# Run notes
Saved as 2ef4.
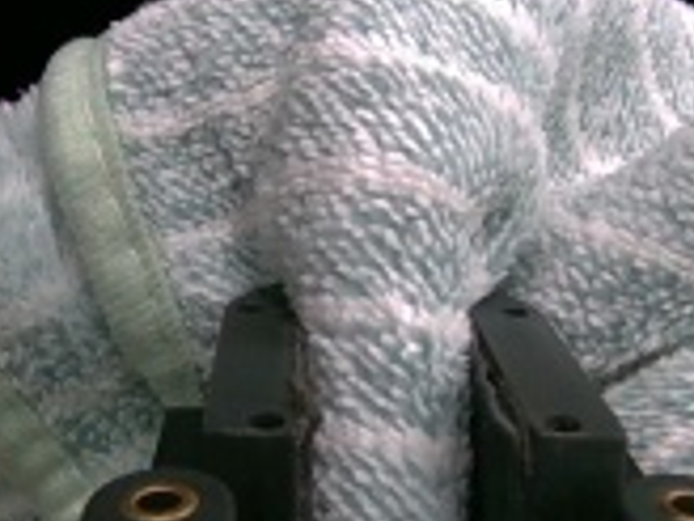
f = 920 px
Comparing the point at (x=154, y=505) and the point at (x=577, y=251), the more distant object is the point at (x=577, y=251).
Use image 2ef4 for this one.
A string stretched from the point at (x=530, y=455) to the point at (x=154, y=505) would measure 31 millimetres.
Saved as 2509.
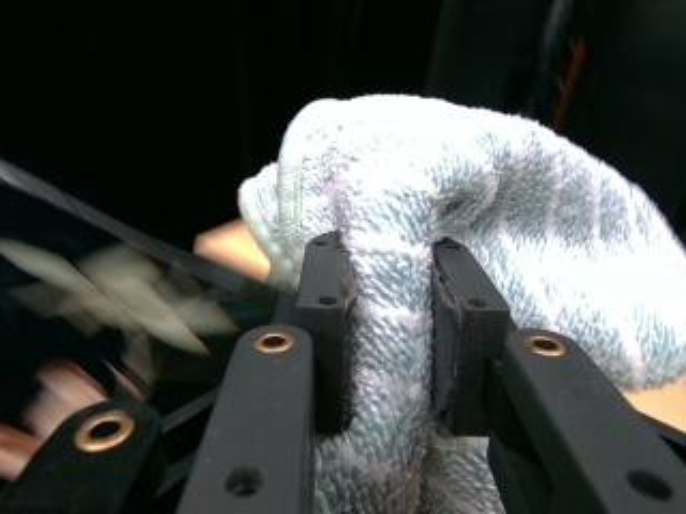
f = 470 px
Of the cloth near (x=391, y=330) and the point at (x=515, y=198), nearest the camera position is the cloth near (x=391, y=330).
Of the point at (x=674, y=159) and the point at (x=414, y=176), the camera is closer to the point at (x=414, y=176).
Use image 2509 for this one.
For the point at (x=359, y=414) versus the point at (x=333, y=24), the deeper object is the point at (x=333, y=24).
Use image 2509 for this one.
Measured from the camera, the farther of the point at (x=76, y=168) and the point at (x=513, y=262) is the point at (x=76, y=168).
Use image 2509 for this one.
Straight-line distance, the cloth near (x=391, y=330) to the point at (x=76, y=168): 1080 millimetres.
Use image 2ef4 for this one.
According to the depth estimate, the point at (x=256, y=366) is 84 millimetres from the camera.
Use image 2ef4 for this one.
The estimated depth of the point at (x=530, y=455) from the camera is 76 millimetres.
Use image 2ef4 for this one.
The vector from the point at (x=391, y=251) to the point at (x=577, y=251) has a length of 27 millimetres.
